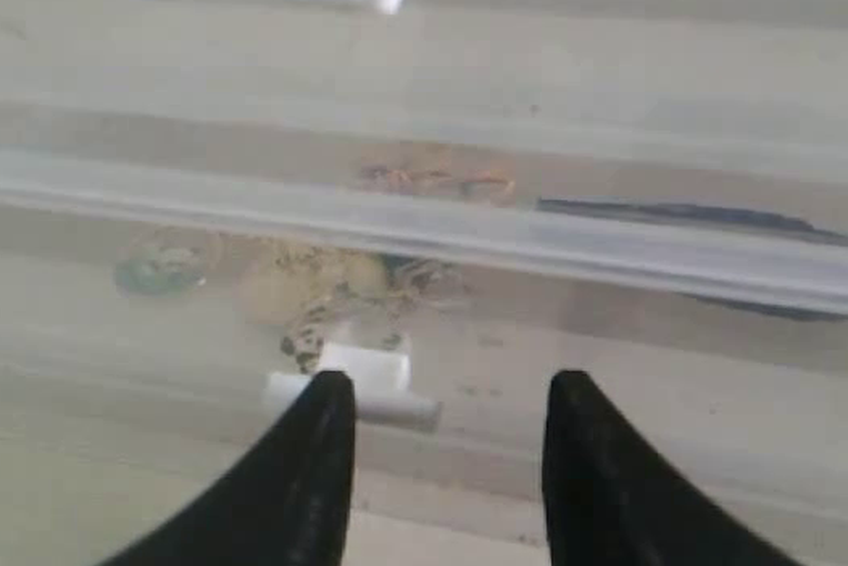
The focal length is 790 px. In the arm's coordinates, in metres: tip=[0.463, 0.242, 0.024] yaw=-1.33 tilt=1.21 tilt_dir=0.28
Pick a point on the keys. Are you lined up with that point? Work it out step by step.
Keys: at (328, 286)
Spot straight below the gripper: (475, 547)
Error right in the picture ~ -0.034 m
Error up in the picture ~ 0.063 m
Picture right, in the arm's axes = (cos(yaw), sin(yaw)) = (cos(-1.33), sin(-1.33)) = (0.238, -0.971)
Picture up, in the arm's axes = (-sin(yaw), cos(yaw)) = (0.971, 0.238)
Move = error right * picture right + error up * picture up = -0.034 * (0.238, -0.971) + 0.063 * (0.971, 0.238) = (0.053, 0.048) m
Goal = tip + move = (0.463, 0.242) + (0.053, 0.048) = (0.516, 0.290) m
Length of the move = sqrt(0.053**2 + 0.048**2) = 0.072 m
Lined up (within 0.02 m)? 0.072 >= 0.02, so no
